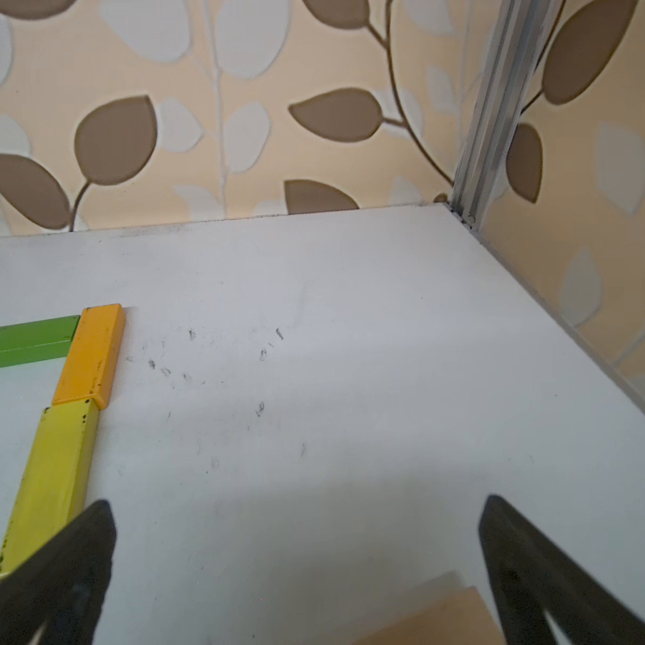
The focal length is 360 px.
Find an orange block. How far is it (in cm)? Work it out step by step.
Position in the image: (85, 381)
Edge pixels: (69, 350), (117, 361)
Apparent size = √((117 − 69)² + (361 − 350)²) = 49 px
Actual size ≈ 3.5 cm
Distance = focal length × actual size / apparent size = 360 × 3.5 / 49 = 25.7 cm
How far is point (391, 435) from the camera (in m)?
0.230
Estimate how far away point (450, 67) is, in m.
0.405
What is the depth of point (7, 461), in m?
0.222
